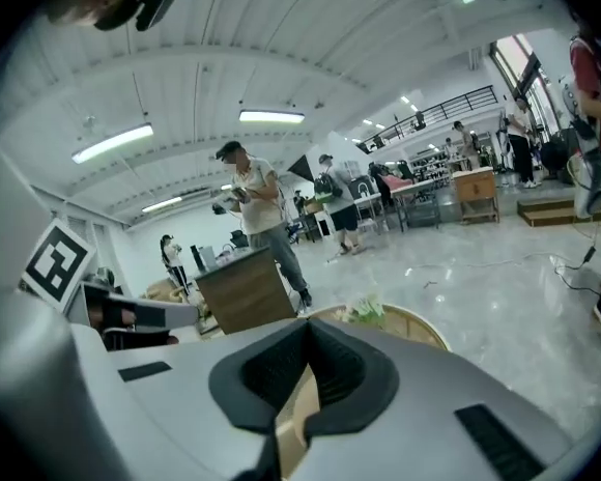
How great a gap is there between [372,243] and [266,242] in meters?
1.886

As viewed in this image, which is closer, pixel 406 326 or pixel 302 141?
pixel 406 326

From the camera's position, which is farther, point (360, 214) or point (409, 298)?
point (360, 214)

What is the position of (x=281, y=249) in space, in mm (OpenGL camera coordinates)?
(-174, -80, -1407)

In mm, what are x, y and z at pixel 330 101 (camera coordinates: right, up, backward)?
(521, 2642, -2335)

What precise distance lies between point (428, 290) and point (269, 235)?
55.16 inches

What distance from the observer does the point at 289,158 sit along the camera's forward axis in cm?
439.0

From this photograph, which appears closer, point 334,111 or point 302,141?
point 334,111

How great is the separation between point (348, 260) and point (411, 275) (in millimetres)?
1002

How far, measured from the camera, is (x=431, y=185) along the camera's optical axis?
6.160 feet

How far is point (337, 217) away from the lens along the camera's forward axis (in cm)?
233.6

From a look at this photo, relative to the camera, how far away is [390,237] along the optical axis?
238.1 centimetres

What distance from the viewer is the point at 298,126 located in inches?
121.03

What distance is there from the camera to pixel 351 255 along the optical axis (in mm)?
2339

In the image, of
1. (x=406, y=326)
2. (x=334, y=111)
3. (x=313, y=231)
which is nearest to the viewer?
(x=406, y=326)

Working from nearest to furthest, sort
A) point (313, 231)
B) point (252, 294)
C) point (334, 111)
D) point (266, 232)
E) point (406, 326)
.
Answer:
point (406, 326), point (252, 294), point (266, 232), point (334, 111), point (313, 231)

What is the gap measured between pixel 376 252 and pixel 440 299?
4.148 feet

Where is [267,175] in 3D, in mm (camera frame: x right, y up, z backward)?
(-278, 544, -1253)

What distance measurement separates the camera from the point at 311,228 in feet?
14.466

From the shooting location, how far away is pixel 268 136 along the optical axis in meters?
3.009

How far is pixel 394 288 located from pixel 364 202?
6.847 ft

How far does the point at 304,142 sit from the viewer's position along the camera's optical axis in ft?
11.506

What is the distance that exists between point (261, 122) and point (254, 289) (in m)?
3.032
